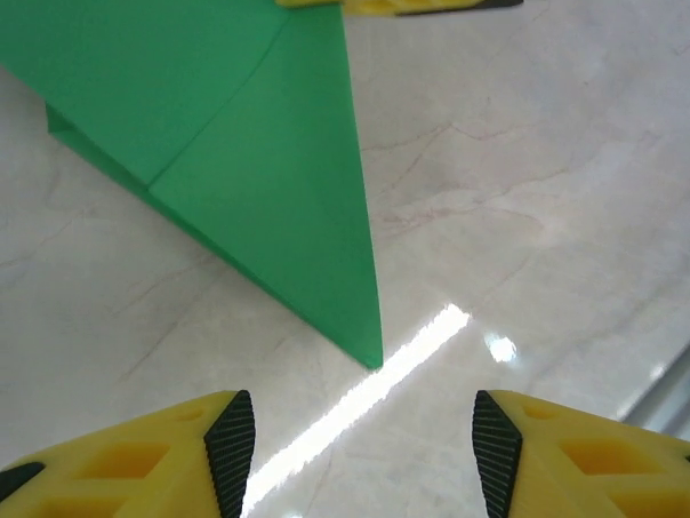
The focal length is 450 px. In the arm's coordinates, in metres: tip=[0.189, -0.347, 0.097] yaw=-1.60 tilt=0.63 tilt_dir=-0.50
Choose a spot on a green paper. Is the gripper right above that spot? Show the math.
Green paper: at (203, 94)
Spot straight below the gripper: (293, 359)
Error right in the picture ≈ -0.035 m
Error up in the picture ≈ 0.089 m
Picture right, in the arm's axes = (cos(yaw), sin(yaw)) = (cos(-1.60), sin(-1.60)) = (-0.029, -1.000)
Picture up, in the arm's axes = (-sin(yaw), cos(yaw)) = (1.000, -0.029)
Move = error right * picture right + error up * picture up = -0.035 * (-0.029, -1.000) + 0.089 * (1.000, -0.029) = (0.090, 0.032) m
Goal = tip + move = (0.189, -0.347) + (0.090, 0.032) = (0.279, -0.315) m
Length of the move = sqrt(0.090^2 + 0.032^2) = 0.096 m
Lined up (within 0.02 m)? 0.096 >= 0.02, so no
